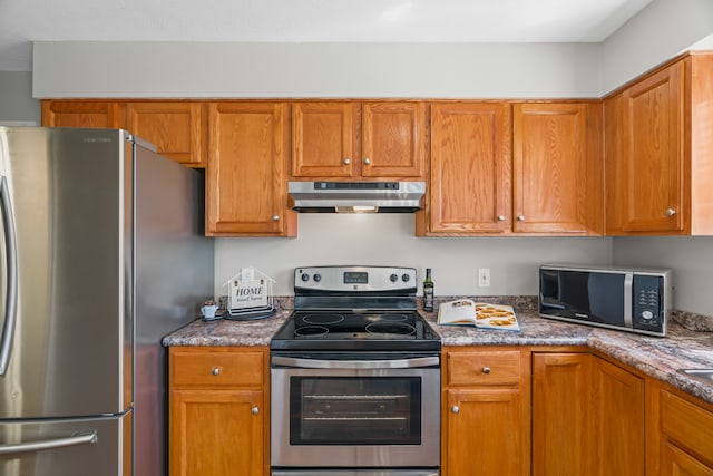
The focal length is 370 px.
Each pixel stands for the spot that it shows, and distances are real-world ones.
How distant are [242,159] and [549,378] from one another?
1.89 metres

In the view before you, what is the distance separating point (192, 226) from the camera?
6.54 ft

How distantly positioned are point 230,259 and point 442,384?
4.80 ft

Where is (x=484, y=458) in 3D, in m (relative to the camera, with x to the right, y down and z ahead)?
(0.57, 0.99, 1.64)

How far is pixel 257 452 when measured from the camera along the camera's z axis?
164cm

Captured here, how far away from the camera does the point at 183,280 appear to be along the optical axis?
1882 mm

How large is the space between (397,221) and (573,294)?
3.45 ft

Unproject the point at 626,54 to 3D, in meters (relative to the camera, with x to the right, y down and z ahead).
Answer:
(1.37, -0.93, 1.85)

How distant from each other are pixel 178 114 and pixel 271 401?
1.58 m

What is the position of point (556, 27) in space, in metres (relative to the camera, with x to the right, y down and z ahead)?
(1.05, -1.10, 1.92)

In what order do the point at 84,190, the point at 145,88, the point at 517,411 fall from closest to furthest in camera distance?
the point at 84,190 → the point at 517,411 → the point at 145,88

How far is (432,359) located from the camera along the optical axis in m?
1.65

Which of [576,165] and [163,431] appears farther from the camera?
[576,165]

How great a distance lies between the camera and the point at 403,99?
2027 mm

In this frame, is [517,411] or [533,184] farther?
[533,184]

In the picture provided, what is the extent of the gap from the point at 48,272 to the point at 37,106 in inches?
65.1

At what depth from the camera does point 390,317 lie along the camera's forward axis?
2.16 m

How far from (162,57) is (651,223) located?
8.62 ft

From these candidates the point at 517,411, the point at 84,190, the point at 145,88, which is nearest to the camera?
the point at 84,190

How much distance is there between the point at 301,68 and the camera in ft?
6.66

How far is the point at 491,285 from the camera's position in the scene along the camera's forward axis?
7.64 feet

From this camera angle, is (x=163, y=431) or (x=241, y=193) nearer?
(x=163, y=431)

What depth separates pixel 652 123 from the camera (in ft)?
5.55
